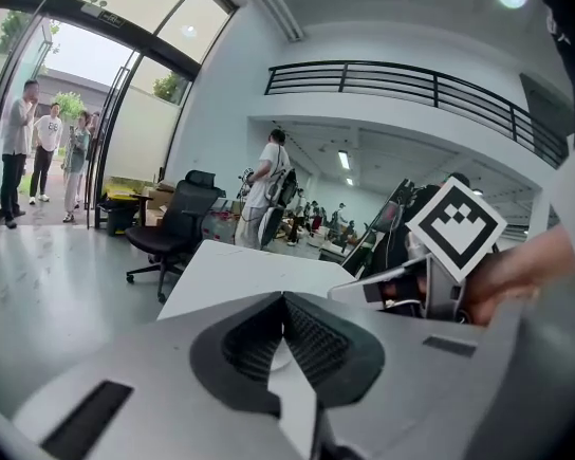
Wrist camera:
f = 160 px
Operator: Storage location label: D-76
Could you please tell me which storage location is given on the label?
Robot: The storage location given is D-76.
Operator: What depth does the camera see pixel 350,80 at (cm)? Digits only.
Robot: 191.0
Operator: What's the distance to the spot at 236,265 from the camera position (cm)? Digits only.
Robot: 54.2
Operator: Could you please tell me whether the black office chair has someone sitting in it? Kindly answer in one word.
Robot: No
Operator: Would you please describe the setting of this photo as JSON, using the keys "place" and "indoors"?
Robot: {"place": "large hall with white walls and an upper balcony", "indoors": true}
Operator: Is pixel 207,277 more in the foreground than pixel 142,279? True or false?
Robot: True
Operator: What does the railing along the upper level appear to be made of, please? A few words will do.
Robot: Dark painted metal
